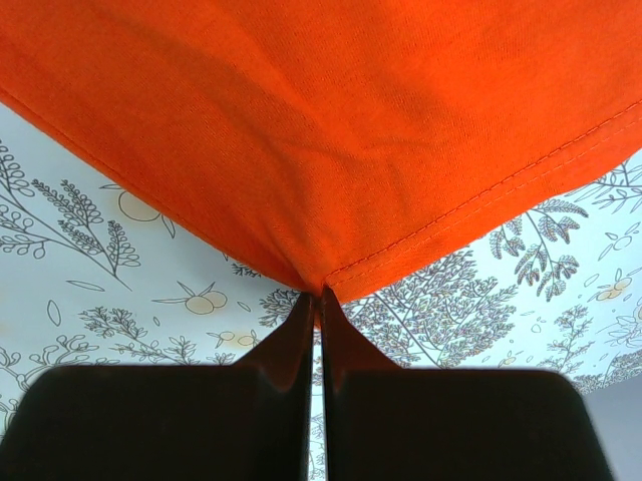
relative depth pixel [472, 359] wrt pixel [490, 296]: 4.2 cm
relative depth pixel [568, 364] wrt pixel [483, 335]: 5.0 cm
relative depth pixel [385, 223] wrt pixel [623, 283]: -6.1 cm
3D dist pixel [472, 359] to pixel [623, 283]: 8.3 cm
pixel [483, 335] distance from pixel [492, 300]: 3.1 cm
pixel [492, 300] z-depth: 17.8 cm
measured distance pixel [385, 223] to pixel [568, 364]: 20.2 cm
